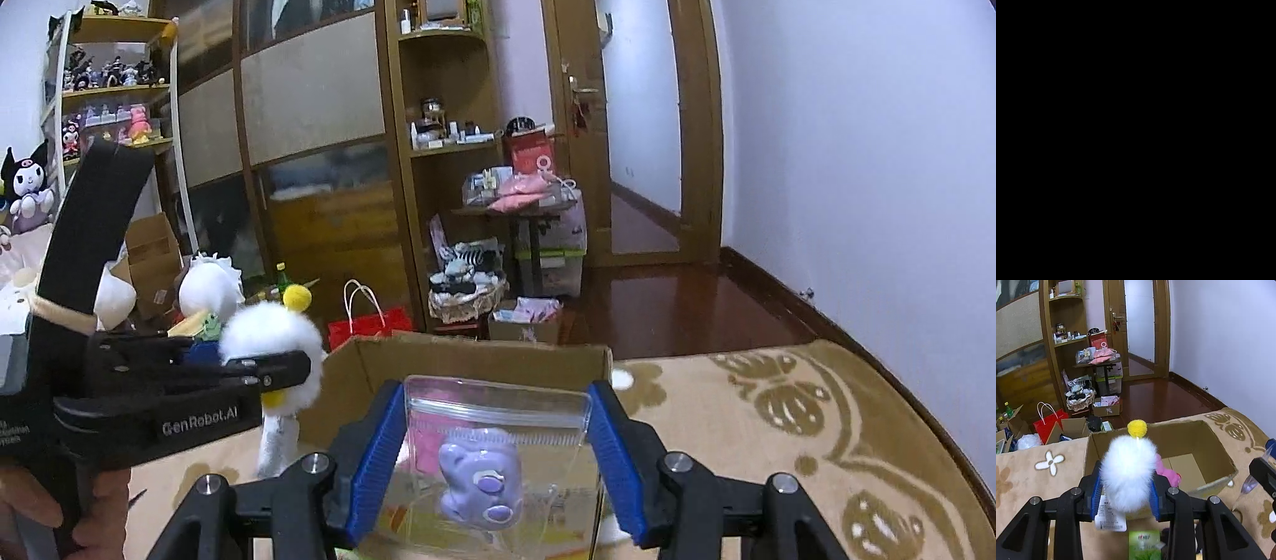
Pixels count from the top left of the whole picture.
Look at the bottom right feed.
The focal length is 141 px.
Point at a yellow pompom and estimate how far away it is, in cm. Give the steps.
Pixel: (1137, 428)
Opposite edges: (1127, 429), (1147, 429)
Apparent span = 1147 − 1127 = 20 px
Real span ≈ 1.6 cm
Distance from the camera = focal length × real span / apparent span = 141 × 1.6 / 20 = 11.3 cm
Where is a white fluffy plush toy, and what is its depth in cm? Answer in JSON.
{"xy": [1129, 468], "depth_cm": 8.5}
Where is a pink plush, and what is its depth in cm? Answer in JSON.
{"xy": [1167, 471], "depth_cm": 24.9}
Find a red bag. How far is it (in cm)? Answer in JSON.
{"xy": [1050, 425], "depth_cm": 75.2}
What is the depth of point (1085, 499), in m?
0.074
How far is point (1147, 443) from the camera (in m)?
0.103
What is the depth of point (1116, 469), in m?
0.086
